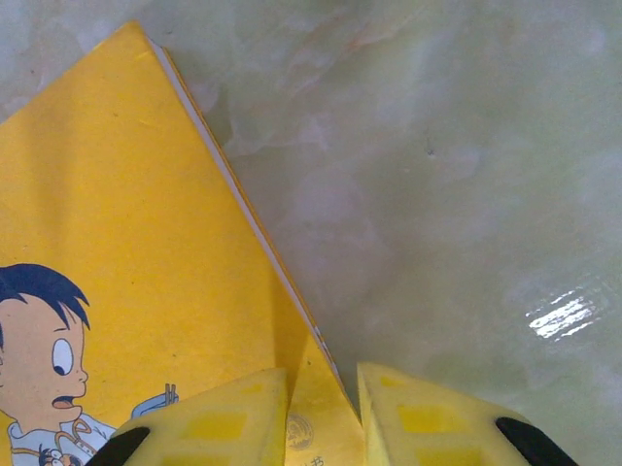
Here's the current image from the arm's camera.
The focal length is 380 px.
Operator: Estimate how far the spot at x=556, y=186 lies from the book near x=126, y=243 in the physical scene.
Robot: Around 10.3 cm.
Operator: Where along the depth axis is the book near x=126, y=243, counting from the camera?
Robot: Around 9.5 cm.
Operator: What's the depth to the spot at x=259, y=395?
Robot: 7.5 cm, roughly.
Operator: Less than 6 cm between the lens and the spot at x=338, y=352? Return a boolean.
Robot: False
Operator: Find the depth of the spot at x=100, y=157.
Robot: The spot at x=100, y=157 sits about 9.2 cm away.
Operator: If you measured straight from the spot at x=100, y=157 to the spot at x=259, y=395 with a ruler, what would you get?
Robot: Somewhere around 6.8 cm.
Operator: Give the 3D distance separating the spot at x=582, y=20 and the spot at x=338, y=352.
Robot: That's roughly 9.4 cm.
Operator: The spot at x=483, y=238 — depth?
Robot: 8.9 cm from the camera.
